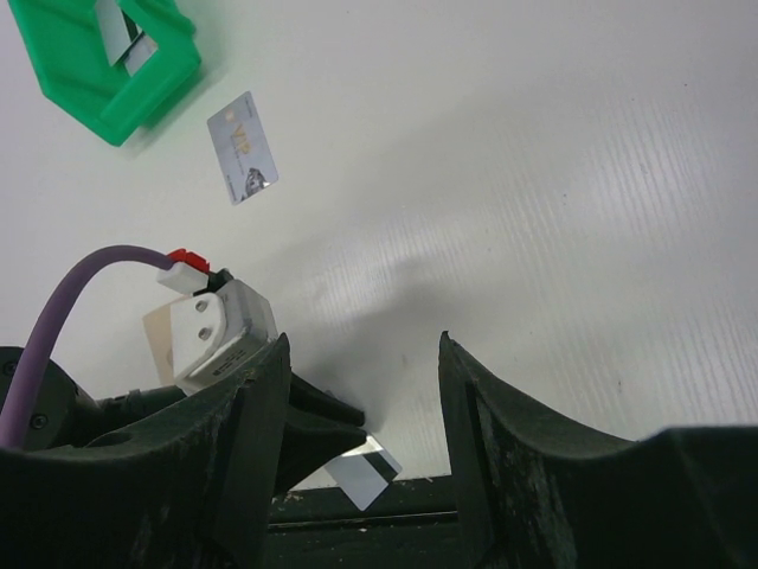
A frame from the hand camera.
how long is the thing, the silver-grey credit card at column 235, row 127
Answer: ~0.083 metres
Range to the silver-grey credit card at column 235, row 127?
Answer: ~0.404 metres
